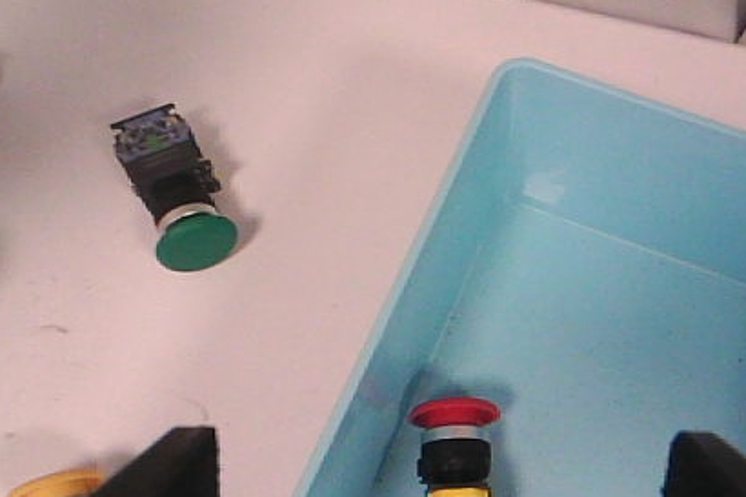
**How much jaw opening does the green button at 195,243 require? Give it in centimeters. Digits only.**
3.6

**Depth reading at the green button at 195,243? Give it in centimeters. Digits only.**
41.5

